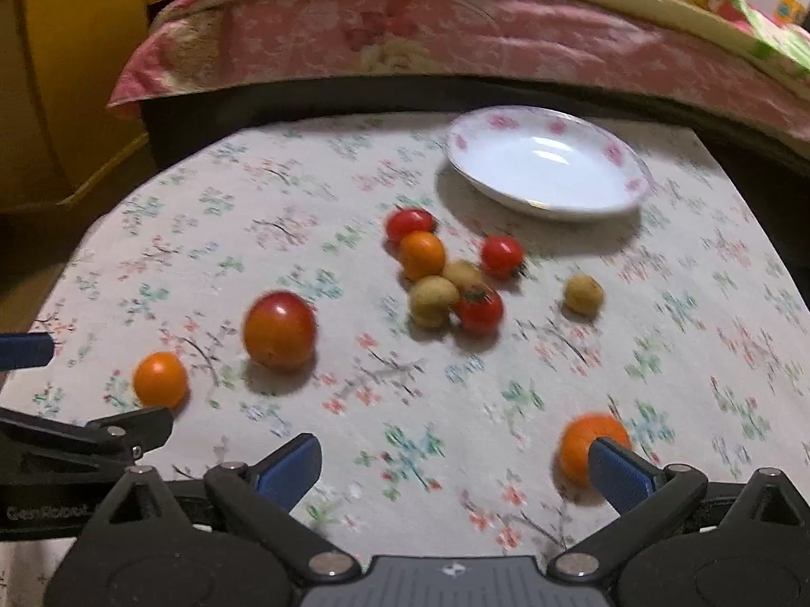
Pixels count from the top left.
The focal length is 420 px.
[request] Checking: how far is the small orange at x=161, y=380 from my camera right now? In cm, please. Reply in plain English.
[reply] Relative to the camera, the small orange at x=161, y=380 sits at a depth of 18.3 cm.
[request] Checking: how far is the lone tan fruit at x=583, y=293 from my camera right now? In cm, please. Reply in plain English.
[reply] Relative to the camera, the lone tan fruit at x=583, y=293 sits at a depth of 25.0 cm.
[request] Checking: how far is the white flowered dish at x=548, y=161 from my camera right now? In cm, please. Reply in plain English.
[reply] Relative to the camera, the white flowered dish at x=548, y=161 sits at a depth of 36.3 cm.
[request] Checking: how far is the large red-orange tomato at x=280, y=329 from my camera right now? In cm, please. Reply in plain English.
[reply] Relative to the camera, the large red-orange tomato at x=280, y=329 sits at a depth of 19.9 cm.
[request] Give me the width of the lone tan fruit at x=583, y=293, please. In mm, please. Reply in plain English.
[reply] For the lone tan fruit at x=583, y=293, the width is 27 mm.
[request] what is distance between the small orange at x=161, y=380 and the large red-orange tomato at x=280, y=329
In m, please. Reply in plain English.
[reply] Straight-line distance, the small orange at x=161, y=380 to the large red-orange tomato at x=280, y=329: 0.074 m.
